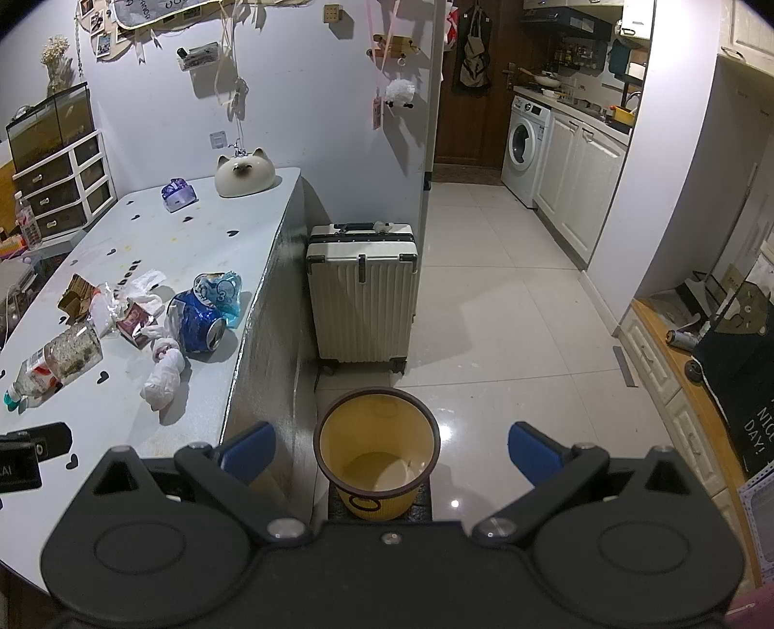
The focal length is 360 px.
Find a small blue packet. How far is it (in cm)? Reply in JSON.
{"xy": [221, 289], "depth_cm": 52.9}
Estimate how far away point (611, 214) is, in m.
1.563
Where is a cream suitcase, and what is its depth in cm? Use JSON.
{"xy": [364, 276], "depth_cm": 108.9}
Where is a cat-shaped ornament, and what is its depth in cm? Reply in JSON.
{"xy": [243, 175], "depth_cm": 83.8}
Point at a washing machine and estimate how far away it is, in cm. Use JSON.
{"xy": [530, 119], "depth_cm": 219.8}
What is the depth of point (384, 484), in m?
0.838
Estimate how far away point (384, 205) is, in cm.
116.8
